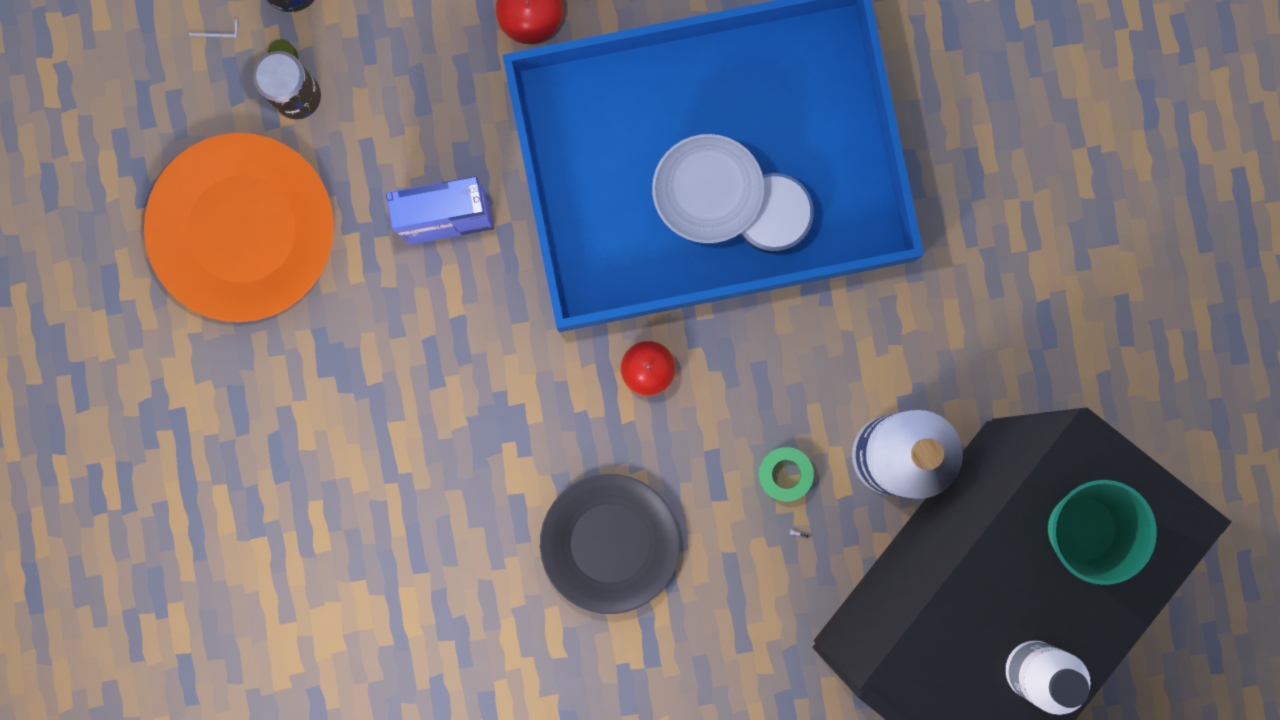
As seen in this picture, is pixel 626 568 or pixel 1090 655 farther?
pixel 626 568

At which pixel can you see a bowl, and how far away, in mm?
(708, 188), 2421 mm

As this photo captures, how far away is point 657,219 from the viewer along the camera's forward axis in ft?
8.07

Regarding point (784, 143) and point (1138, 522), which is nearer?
point (1138, 522)

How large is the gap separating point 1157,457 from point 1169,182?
11.95 inches

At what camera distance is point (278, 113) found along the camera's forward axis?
246.7 centimetres

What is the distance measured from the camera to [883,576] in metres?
2.30

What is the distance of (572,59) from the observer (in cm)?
245.7

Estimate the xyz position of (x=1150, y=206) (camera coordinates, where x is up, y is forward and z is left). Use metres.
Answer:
(0.169, 2.462, -0.563)

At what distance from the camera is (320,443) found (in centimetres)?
245.1

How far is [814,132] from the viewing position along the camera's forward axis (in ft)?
8.08

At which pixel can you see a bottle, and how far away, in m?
(1048, 677), 1.785 m

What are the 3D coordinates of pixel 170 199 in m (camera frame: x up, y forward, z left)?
(0.176, 2.449, 0.515)

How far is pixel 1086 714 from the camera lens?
7.994ft

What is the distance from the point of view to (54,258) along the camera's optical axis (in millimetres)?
2460

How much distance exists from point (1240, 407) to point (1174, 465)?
0.318 ft

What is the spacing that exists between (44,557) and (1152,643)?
121.6 cm

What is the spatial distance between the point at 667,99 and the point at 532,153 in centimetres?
16.0
